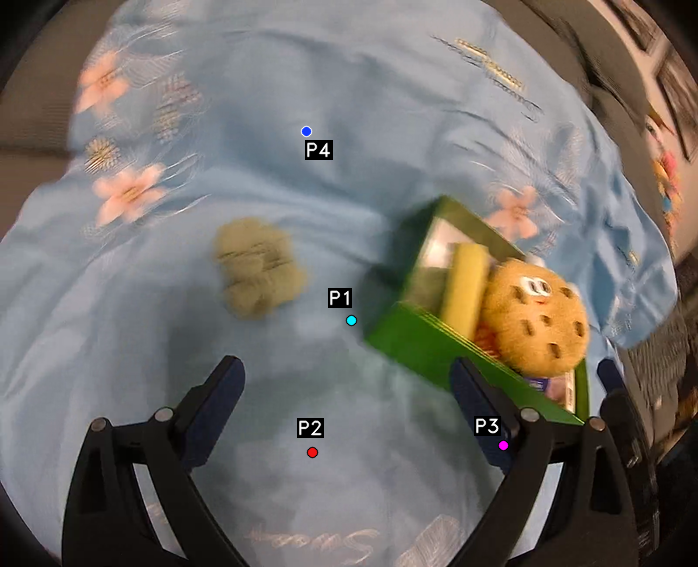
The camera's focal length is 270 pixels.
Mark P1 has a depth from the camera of 24 centimetres.
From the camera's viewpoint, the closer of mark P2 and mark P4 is mark P2.
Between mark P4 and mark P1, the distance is 21 centimetres.
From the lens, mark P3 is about 6 centimetres away.
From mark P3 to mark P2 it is 14 centimetres.
